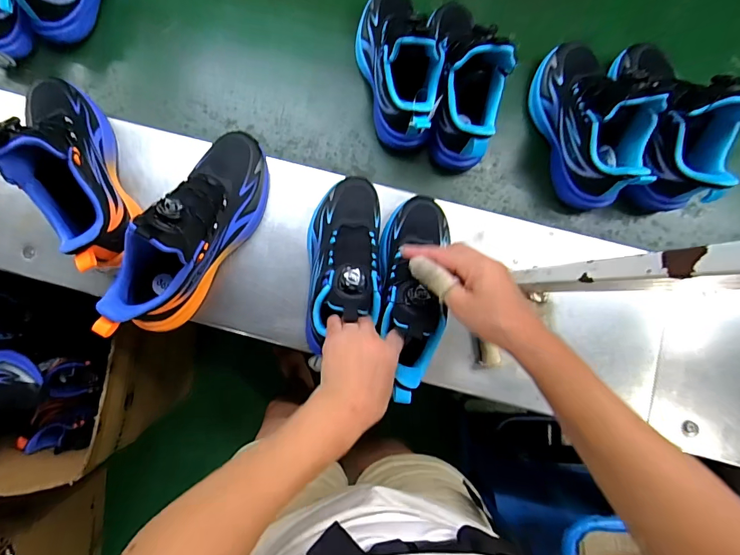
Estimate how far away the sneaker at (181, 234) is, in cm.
46.6
